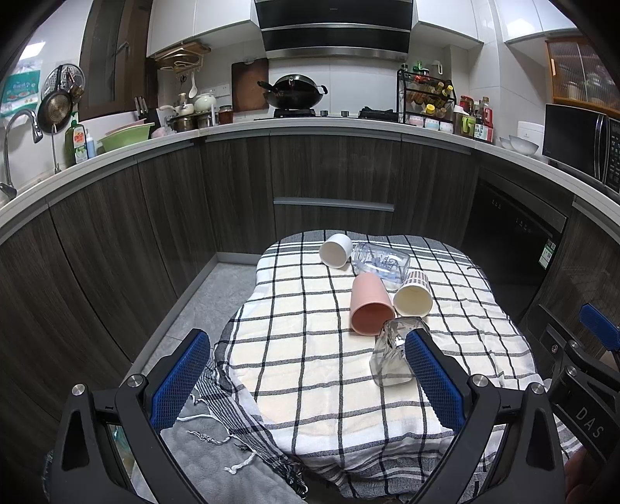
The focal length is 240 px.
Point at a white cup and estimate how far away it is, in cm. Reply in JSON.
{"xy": [334, 252], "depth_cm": 53.7}
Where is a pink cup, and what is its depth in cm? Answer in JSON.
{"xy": [371, 305], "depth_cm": 38.2}
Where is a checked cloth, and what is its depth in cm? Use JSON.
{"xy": [289, 354], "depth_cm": 35.4}
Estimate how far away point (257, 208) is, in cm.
118.6
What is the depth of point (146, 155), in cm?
68.3
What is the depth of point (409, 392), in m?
0.285
